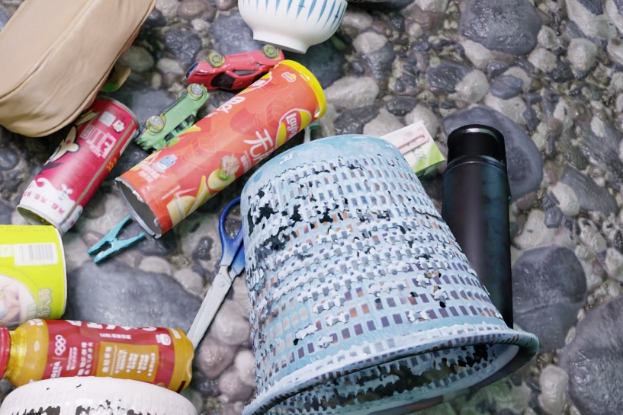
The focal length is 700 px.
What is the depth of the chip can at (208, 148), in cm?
68.3
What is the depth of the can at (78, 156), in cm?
65.8
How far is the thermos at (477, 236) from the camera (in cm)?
69.6
